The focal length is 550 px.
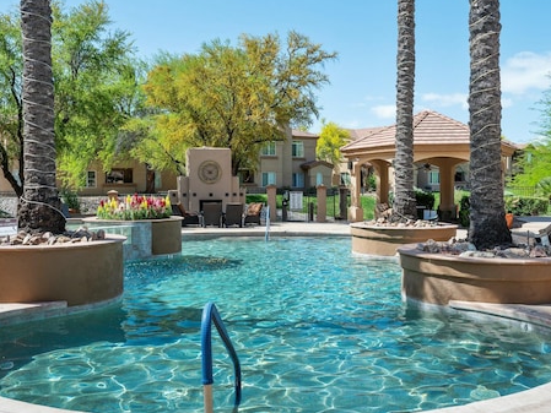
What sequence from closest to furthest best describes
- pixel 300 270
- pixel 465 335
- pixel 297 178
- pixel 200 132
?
1. pixel 465 335
2. pixel 300 270
3. pixel 200 132
4. pixel 297 178

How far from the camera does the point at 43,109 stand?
372 inches

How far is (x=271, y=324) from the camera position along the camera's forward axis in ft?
27.3

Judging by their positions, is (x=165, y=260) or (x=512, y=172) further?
(x=512, y=172)

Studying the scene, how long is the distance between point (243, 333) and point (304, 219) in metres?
22.5

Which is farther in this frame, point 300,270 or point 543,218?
point 543,218

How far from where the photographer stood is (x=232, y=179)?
27.9 m

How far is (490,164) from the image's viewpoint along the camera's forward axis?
32.0ft

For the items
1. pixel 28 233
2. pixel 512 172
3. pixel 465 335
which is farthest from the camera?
pixel 512 172

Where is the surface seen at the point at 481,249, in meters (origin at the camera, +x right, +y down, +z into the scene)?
(3.58, 0.74, 9.65)

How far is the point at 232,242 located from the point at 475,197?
37.4 ft

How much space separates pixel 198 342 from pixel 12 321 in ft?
8.89

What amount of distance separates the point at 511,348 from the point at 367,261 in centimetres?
796

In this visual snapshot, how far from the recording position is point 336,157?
253ft

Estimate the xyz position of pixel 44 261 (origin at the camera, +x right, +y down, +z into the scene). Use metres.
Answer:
(-3.51, 0.84, 8.31)

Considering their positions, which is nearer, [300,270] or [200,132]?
[300,270]

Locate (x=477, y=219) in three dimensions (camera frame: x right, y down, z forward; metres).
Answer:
(3.59, 0.24, 9.83)

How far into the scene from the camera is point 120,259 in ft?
32.2

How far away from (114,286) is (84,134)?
19656 millimetres

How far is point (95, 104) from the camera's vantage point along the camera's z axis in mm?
25988

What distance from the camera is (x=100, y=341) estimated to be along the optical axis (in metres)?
7.24

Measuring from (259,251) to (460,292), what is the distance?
9.03 metres

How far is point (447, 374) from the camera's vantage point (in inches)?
238
